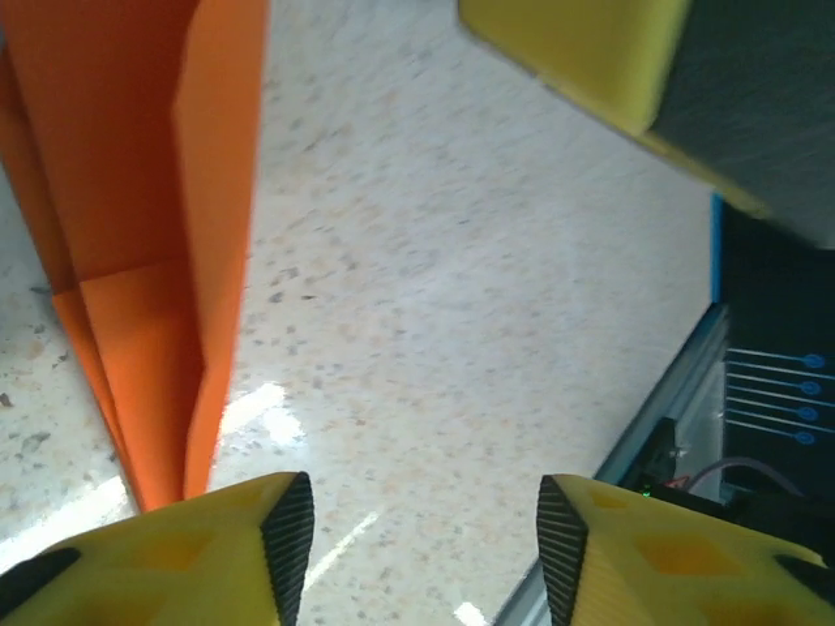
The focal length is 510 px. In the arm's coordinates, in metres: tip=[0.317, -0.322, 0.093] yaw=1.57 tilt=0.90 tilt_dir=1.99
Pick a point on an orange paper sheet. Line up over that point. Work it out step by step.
Orange paper sheet: pixel (132, 97)
Going straight down, the gripper lands at: (216, 403)
Gap right in the picture: about -0.017 m
Gap up in the picture: about 0.082 m
Picture right, in the arm's axes = (cos(yaw), sin(yaw)) = (cos(1.57), sin(1.57)) = (0.001, 1.000)
Picture up, in the arm's axes = (-sin(yaw), cos(yaw)) = (-1.000, 0.001)
Move = gap right * picture right + gap up * picture up = -0.017 * (0.001, 1.000) + 0.082 * (-1.000, 0.001) = (-0.082, -0.017) m
New position = tip + move = (0.317, -0.322) + (-0.082, -0.017) = (0.235, -0.339) m
Distance to move = sqrt((-0.082)^2 + (-0.017)^2) = 0.084 m
Lined up before the move (within 0.02 m)? 0.084 >= 0.02, so no
